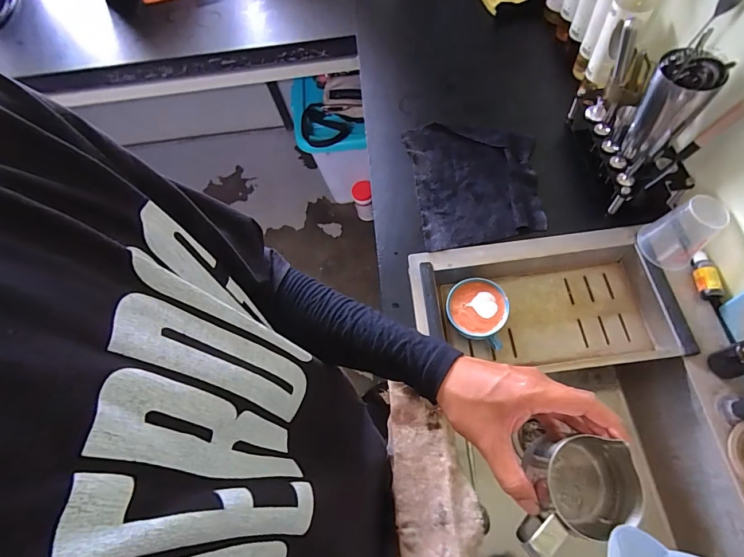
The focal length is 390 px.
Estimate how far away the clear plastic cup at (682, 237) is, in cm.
60.3
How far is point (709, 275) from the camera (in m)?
0.591
